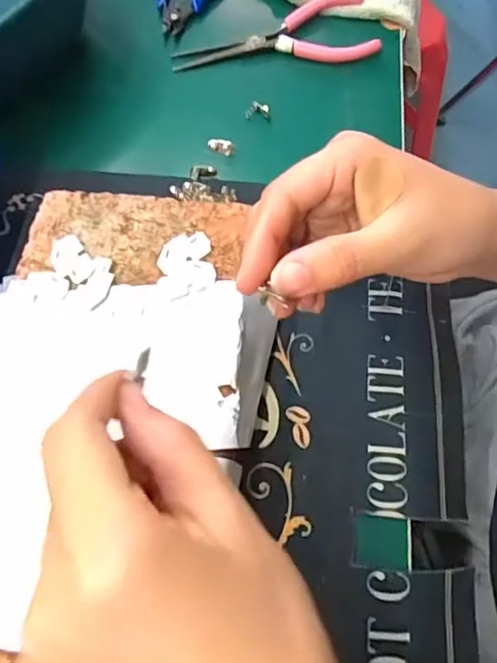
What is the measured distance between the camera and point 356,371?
0.943ft

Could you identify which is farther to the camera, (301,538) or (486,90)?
(486,90)

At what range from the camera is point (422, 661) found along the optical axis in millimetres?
256

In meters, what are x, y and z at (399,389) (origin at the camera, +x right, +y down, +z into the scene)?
(0.080, 0.028, 0.284)

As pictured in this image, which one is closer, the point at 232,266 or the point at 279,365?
the point at 232,266

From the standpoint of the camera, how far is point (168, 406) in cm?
24.0

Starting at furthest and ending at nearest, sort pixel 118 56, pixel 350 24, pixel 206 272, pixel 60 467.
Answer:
pixel 118 56 → pixel 350 24 → pixel 206 272 → pixel 60 467

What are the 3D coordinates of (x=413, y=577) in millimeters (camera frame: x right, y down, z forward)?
(78, 110, 265)

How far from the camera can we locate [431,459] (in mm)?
278

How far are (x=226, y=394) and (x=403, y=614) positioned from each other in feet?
0.42

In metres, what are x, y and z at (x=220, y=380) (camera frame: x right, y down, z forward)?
(-0.011, 0.019, 0.242)

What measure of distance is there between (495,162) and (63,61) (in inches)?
47.51

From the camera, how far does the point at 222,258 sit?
25.8cm

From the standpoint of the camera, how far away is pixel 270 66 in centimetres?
35.6

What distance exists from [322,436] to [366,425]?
2.3 cm

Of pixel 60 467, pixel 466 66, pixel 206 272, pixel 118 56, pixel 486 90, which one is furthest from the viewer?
pixel 466 66

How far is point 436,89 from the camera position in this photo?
0.76 metres

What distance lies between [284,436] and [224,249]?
0.10m

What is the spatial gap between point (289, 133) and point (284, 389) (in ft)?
0.73

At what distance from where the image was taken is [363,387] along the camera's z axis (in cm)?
28.5

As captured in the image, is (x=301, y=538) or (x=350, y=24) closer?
(x=301, y=538)

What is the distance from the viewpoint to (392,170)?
0.20m

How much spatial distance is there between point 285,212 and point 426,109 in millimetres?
717
